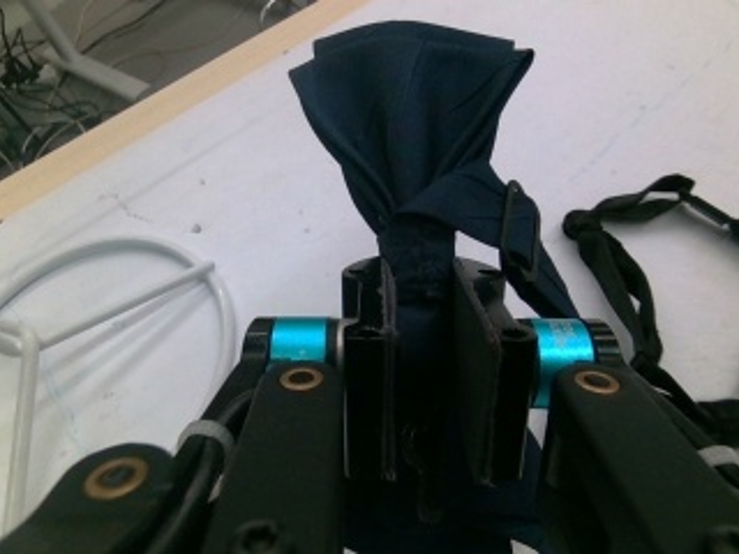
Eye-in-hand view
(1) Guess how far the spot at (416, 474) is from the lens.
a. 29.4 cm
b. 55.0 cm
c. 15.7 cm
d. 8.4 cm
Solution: d
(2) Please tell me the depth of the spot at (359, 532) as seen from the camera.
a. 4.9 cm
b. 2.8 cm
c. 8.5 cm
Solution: c
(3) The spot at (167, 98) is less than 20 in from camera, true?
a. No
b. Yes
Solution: b
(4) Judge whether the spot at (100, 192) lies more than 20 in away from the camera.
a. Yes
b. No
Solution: b
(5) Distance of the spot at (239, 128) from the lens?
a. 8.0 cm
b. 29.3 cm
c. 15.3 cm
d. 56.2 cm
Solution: b
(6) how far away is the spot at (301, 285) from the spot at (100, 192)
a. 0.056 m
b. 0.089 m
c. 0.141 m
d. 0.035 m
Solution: c
